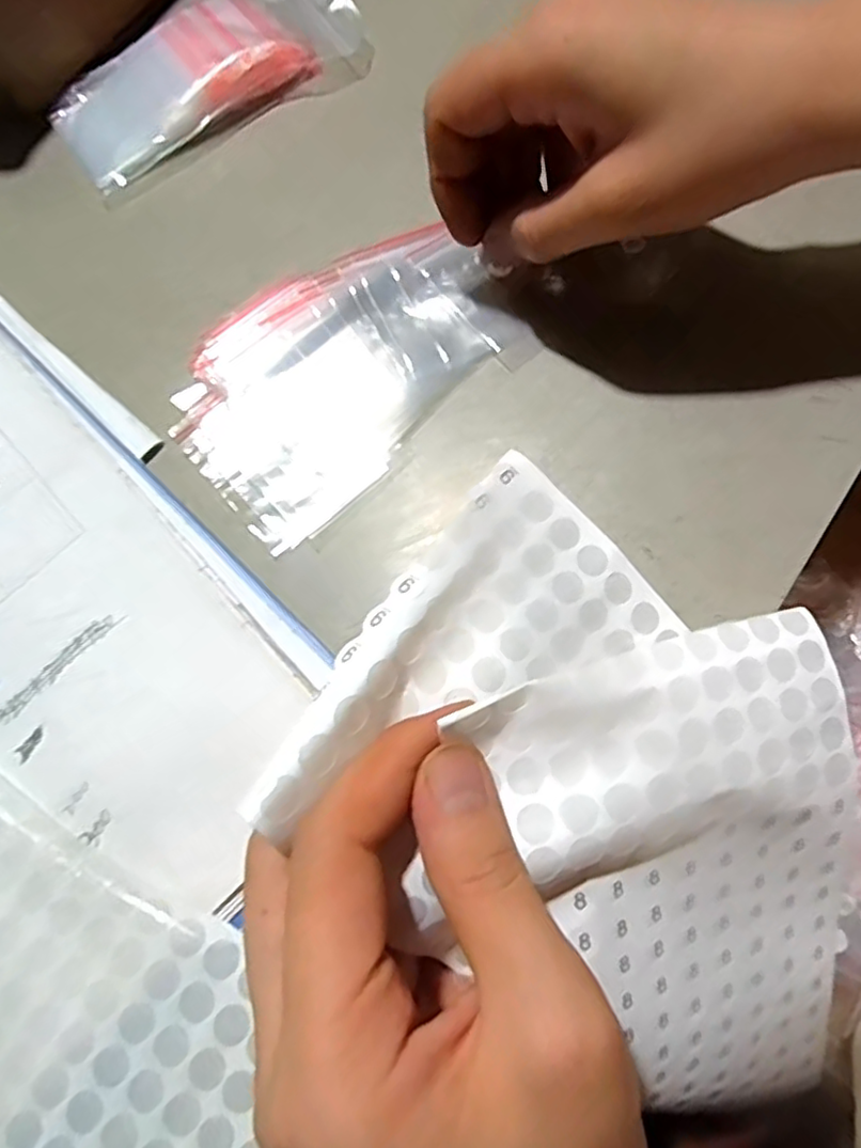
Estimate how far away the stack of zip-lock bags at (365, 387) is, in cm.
26.4
